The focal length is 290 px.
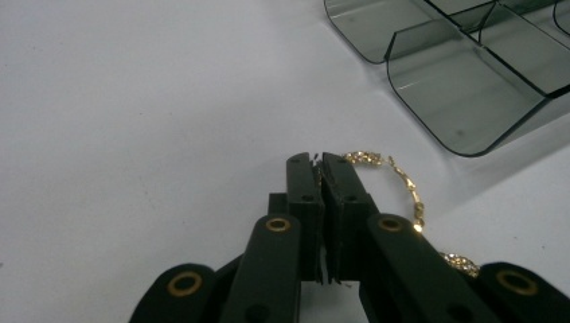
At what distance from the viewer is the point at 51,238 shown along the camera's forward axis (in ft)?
0.339

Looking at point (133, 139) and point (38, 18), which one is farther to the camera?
point (38, 18)

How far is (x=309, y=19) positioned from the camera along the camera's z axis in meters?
0.171

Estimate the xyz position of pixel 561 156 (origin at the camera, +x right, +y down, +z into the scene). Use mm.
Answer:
(120, -2, 127)

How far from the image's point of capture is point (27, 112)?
13.2cm

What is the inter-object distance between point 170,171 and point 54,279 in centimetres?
5.1

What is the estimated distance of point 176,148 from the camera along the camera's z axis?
12.4cm

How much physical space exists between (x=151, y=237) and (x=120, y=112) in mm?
64

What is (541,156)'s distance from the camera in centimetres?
12.6

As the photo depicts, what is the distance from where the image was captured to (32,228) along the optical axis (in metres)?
0.105

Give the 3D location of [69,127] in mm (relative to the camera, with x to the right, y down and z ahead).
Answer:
(-96, -15, 128)

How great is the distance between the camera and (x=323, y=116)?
135 mm

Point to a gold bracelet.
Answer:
(418,210)

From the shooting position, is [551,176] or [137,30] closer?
[551,176]

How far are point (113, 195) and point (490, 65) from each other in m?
0.190

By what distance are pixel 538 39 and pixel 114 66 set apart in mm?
229

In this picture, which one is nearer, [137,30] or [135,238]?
[135,238]

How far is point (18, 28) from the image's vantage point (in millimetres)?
161
